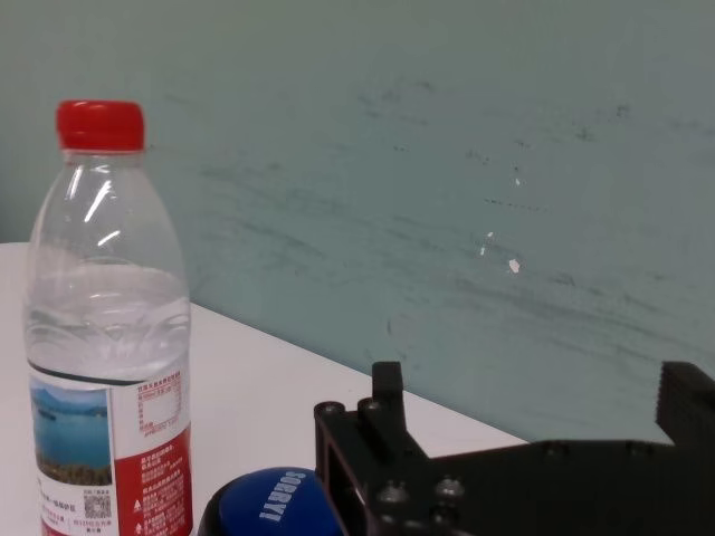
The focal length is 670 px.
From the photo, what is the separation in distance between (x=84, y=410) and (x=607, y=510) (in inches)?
8.35

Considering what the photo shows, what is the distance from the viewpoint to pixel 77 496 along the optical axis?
269 millimetres

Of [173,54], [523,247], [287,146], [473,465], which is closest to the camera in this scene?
[473,465]

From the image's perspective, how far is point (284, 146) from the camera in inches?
23.63

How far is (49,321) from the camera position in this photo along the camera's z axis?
10.06 inches

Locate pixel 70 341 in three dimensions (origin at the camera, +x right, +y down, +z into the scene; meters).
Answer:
(-0.110, 0.024, 0.253)

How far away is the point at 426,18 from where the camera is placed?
0.482 meters

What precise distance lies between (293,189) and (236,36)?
0.490 ft

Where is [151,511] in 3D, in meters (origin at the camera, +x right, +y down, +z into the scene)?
(-0.089, 0.097, 0.282)

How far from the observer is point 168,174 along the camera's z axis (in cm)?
72.7

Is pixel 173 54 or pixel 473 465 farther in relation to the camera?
pixel 173 54

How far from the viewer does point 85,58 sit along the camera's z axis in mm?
794

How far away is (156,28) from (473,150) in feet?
1.295

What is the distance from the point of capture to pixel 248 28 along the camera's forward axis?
603 mm

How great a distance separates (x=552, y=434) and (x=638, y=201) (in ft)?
0.566

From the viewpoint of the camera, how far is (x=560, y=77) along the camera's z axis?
0.425m

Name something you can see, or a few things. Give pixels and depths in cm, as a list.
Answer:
- bottle (107, 334): 25.8 cm
- button (268, 509): 32.6 cm

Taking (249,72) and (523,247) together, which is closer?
(523,247)
